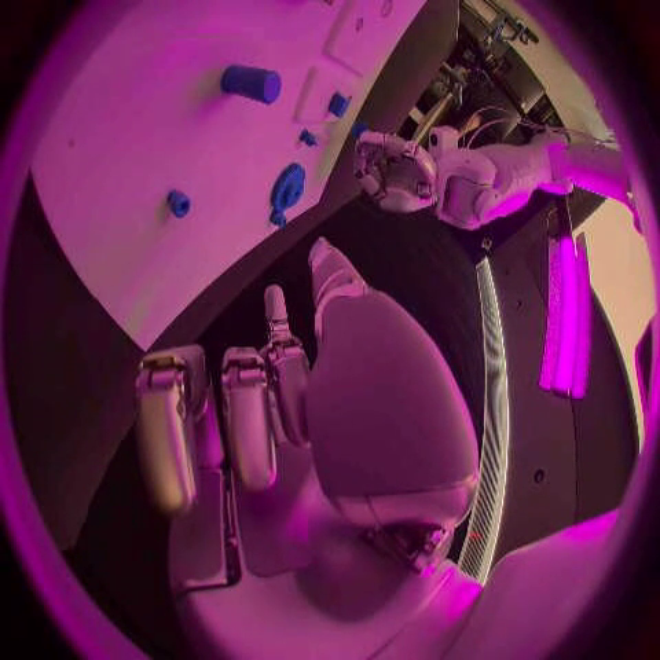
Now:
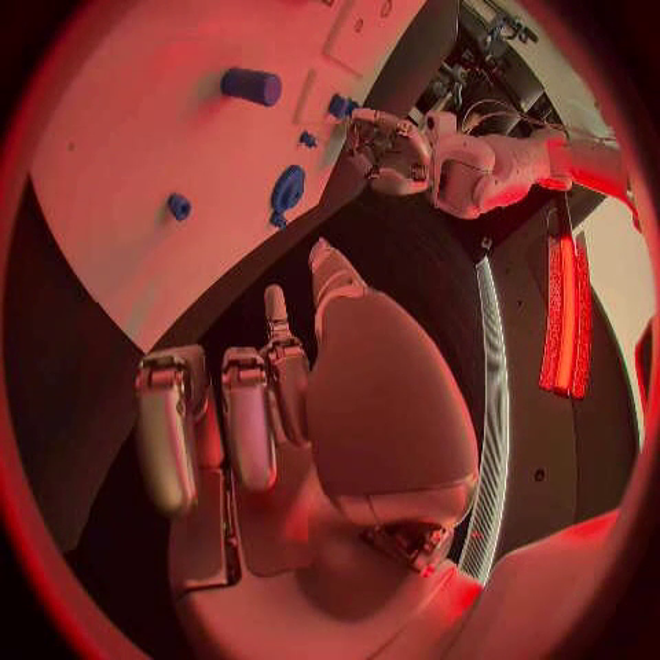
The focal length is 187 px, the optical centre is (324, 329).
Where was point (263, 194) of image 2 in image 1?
[263, 193]
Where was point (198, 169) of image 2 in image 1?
[198, 167]
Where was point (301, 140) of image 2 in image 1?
[301, 139]
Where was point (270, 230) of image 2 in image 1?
[270, 228]
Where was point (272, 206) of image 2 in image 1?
[272, 205]
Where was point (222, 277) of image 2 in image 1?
[221, 275]
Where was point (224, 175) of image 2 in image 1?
[224, 173]
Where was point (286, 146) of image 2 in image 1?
[286, 144]
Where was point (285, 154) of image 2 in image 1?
[285, 152]
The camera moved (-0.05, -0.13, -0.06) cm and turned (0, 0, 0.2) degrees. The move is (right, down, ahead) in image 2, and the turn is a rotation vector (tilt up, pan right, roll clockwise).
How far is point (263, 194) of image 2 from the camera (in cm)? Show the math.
Same point in image 1: (263, 193)
Lens distortion: too large to triangulate
Depth ≈ 20.4 cm
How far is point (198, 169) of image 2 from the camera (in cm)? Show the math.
Same point in image 1: (198, 167)
Lens distortion: too large to triangulate
Depth ≈ 10.0 cm
